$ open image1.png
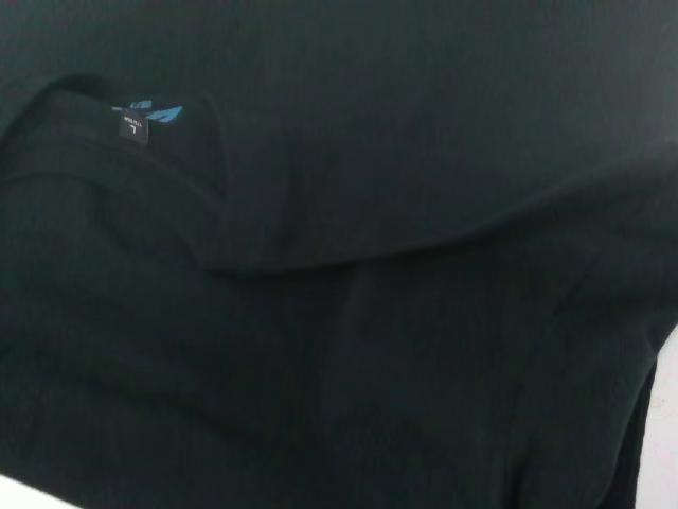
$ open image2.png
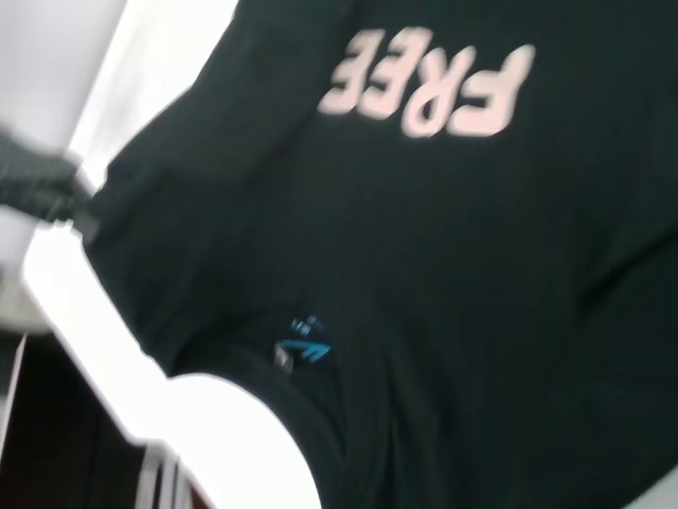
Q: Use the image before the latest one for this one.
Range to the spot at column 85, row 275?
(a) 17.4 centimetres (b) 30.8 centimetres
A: b
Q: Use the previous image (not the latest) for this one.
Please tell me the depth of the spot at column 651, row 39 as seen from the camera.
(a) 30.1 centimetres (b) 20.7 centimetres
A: a
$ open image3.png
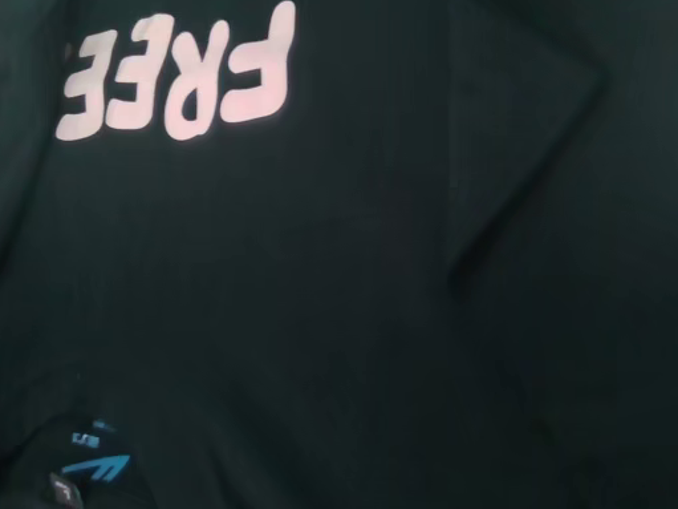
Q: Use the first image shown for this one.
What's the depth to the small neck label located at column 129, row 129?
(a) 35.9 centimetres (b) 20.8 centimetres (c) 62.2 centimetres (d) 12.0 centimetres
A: a
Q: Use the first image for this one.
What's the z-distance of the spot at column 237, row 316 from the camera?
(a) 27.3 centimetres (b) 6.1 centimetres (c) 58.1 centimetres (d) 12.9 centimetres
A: a
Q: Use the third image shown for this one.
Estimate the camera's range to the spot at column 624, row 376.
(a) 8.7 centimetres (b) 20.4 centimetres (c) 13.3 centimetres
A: b
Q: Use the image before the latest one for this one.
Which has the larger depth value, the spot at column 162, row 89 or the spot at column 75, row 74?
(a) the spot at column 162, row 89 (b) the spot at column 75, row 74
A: b
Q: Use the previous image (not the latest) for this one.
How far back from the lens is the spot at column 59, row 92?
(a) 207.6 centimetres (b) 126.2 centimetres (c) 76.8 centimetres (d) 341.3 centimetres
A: c
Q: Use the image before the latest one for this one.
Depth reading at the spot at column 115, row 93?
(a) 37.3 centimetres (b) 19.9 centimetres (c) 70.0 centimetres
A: c
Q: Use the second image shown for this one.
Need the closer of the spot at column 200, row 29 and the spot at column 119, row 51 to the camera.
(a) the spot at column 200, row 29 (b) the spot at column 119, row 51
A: a
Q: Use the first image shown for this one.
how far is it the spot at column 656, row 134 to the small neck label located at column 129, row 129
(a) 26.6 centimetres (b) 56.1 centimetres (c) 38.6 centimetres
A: a
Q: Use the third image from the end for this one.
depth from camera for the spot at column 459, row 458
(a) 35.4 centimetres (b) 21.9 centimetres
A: b
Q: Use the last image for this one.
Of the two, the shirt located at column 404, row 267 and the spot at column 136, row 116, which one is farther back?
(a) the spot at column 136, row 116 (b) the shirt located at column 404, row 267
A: a
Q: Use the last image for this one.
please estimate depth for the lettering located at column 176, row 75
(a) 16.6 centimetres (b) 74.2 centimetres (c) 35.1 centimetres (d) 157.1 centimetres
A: c
